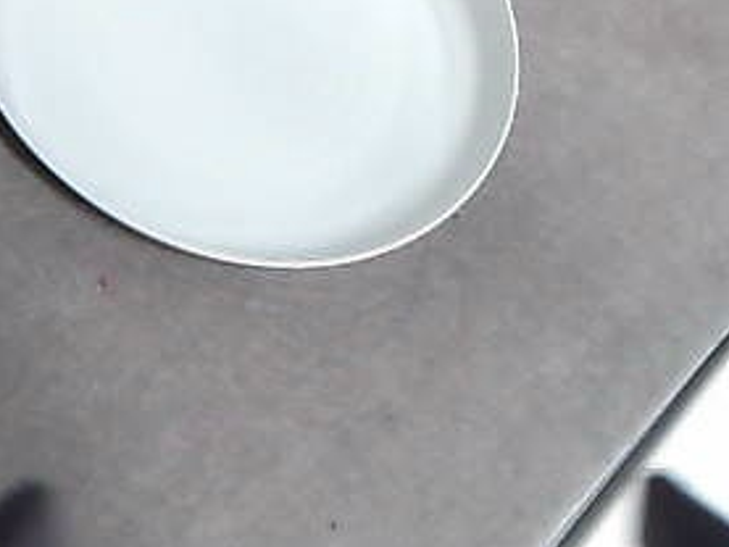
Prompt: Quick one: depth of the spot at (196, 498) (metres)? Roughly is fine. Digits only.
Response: 0.34

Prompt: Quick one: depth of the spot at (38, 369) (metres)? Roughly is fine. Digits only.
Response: 0.33

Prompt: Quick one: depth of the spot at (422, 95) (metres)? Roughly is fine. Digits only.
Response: 0.41

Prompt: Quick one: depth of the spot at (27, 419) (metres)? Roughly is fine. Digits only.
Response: 0.33

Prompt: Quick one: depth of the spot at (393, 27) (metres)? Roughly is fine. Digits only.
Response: 0.42

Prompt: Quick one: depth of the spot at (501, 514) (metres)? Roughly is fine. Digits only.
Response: 0.37

